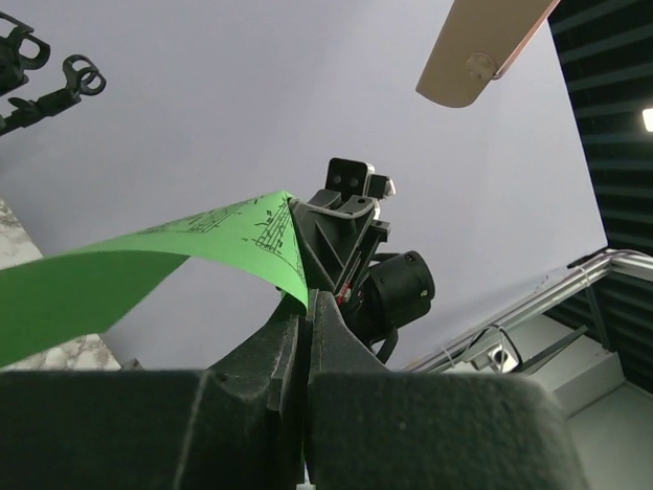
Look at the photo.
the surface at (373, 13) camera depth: 678 millimeters
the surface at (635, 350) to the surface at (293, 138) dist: 3638 millimeters
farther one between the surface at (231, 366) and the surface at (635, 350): the surface at (635, 350)
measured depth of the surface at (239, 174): 700 millimeters
